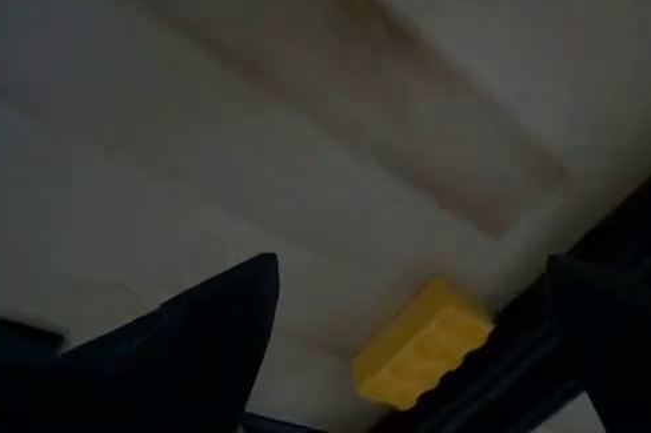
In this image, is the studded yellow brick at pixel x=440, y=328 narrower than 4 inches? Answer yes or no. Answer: Yes.
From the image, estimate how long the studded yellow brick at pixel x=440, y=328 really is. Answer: 7.1 centimeters.
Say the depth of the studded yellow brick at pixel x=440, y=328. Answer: 20.0 centimeters.
